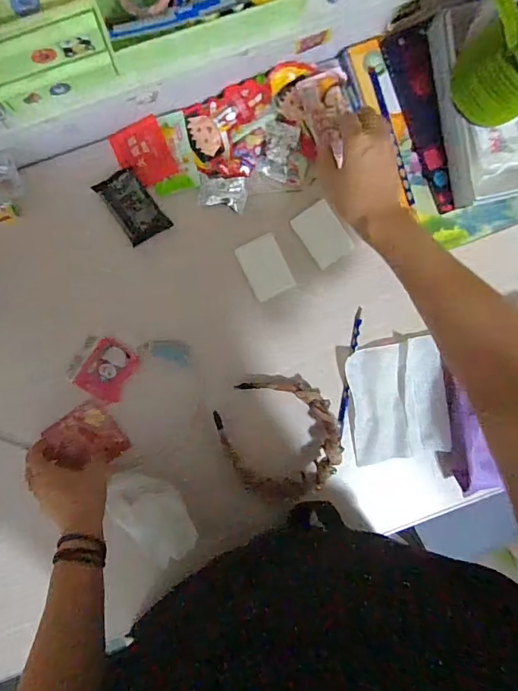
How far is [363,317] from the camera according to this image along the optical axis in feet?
1.982

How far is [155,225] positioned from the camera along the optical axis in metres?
0.557

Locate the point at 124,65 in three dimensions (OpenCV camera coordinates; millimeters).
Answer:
(-119, -246, 415)

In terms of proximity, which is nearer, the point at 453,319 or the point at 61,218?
the point at 453,319

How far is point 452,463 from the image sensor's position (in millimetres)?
628

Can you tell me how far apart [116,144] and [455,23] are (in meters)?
0.397

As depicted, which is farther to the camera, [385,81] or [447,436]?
[447,436]

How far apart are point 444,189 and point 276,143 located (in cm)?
20.8

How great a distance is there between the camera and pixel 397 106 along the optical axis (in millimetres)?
559

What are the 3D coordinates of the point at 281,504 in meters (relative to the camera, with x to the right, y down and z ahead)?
(0.029, 0.207, 0.599)

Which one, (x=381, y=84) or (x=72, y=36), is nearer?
(x=72, y=36)

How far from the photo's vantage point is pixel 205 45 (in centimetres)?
44.4

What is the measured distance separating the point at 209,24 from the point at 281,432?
0.449 m

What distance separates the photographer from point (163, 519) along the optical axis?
59.1 cm

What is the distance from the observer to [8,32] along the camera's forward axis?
324 millimetres

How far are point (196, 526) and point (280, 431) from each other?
167 mm

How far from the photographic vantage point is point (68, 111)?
0.445m

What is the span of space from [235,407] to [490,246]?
0.414 metres

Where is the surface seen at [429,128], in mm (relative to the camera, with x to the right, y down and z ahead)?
(201, -255, 564)

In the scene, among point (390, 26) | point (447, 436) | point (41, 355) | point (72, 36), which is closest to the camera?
point (72, 36)

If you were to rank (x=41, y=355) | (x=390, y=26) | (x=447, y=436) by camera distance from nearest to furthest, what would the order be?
(x=390, y=26)
(x=447, y=436)
(x=41, y=355)

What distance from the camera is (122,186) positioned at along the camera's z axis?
0.542 metres

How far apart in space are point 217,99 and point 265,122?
0.063 meters
